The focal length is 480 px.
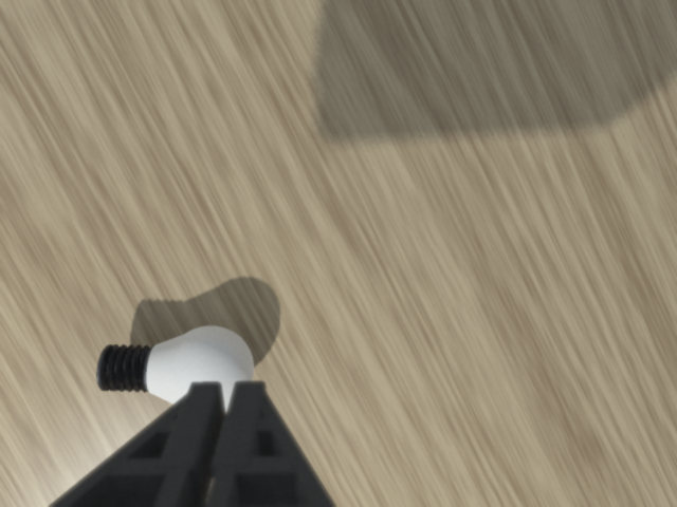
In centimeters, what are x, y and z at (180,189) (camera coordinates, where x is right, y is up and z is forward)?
(-6.2, 2.5, 18.7)

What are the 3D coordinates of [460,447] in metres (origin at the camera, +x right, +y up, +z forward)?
(0.051, -0.081, 0.200)

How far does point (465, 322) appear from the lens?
198mm

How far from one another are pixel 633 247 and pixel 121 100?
215mm

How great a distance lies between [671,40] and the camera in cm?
19.8

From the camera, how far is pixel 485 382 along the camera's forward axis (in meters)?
0.20

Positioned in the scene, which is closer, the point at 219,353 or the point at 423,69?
the point at 219,353

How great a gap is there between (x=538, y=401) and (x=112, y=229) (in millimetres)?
187

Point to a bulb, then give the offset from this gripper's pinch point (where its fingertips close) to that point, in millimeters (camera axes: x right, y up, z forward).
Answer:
(177, 364), offset (-32, -6, 62)

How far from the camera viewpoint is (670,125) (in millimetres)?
200

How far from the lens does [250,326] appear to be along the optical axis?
191mm

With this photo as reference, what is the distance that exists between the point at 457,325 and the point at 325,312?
55 millimetres

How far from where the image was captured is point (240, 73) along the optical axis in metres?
0.19

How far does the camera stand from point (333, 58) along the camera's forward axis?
0.618ft

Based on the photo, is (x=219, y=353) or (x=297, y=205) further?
(x=297, y=205)

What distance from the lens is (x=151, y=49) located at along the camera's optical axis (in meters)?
0.18

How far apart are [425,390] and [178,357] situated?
99 millimetres
